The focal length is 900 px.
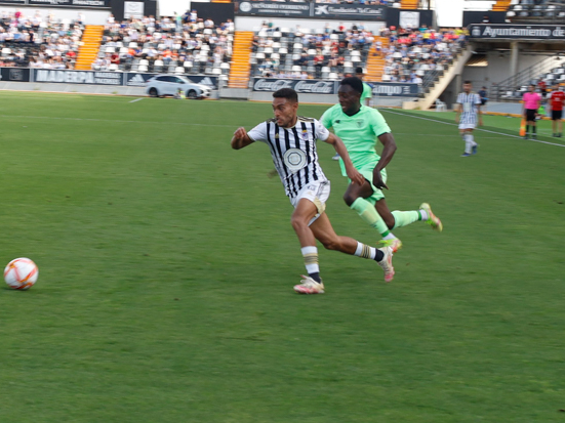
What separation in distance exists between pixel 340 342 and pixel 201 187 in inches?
339

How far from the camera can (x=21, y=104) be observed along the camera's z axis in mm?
38098

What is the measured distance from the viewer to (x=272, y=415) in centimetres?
484

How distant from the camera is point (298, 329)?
6.60 metres

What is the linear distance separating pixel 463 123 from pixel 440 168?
167 inches

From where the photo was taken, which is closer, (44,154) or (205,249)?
(205,249)

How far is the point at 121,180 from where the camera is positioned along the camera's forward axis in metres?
15.1

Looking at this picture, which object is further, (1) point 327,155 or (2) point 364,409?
(1) point 327,155

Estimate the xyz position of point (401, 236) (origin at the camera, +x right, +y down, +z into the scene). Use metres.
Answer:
(1.46, 0.30, 11.19)

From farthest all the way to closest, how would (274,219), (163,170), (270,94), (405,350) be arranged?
1. (270,94)
2. (163,170)
3. (274,219)
4. (405,350)

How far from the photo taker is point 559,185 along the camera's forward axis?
17236mm

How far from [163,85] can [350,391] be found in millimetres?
52389

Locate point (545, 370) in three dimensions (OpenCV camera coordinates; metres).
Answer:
(1.68, 1.02, 5.89)

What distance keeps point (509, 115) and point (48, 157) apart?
130ft

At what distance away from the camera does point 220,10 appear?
2622 inches

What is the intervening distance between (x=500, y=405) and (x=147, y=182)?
10541 mm

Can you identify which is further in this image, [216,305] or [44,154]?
[44,154]

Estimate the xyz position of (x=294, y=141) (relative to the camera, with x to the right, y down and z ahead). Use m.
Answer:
(0.10, -0.59, 7.64)

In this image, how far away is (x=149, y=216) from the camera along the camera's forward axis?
11525mm

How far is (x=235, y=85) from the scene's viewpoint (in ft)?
199

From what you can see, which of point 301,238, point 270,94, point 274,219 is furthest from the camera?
point 270,94

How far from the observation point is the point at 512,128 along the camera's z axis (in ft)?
127

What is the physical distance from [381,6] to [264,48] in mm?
9497
